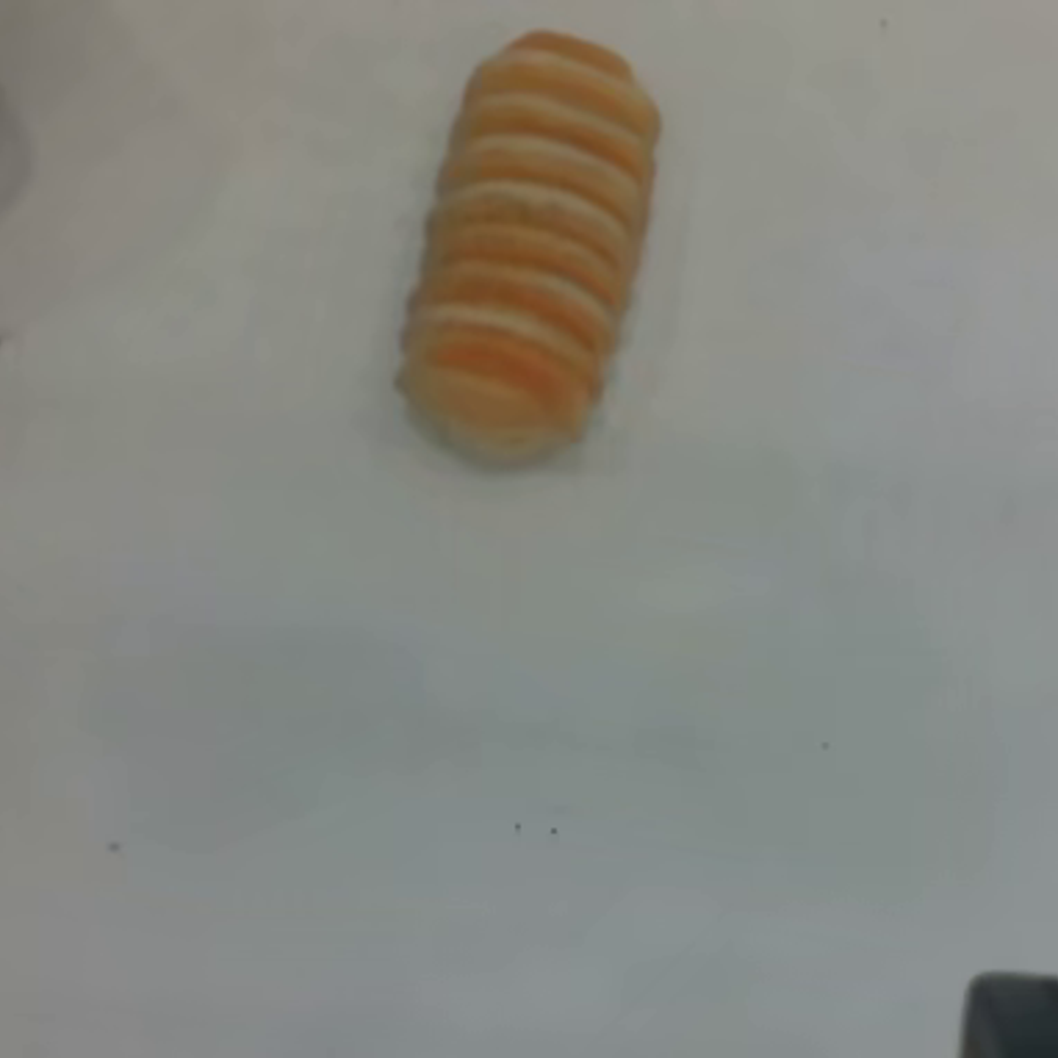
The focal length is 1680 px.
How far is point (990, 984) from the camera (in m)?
0.427
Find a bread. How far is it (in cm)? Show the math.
Pixel: (549, 173)
Edges: (431, 226), (633, 273)
Size in the image = sqrt((633 - 431)^2 + (273 - 226)^2) = 207 px
Actual size ≈ 6.1 cm
Distance = focal length * actual size / size in the image = 1680 * 6.1 / 207 = 49.5 cm
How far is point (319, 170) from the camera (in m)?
0.544
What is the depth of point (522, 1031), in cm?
42.4
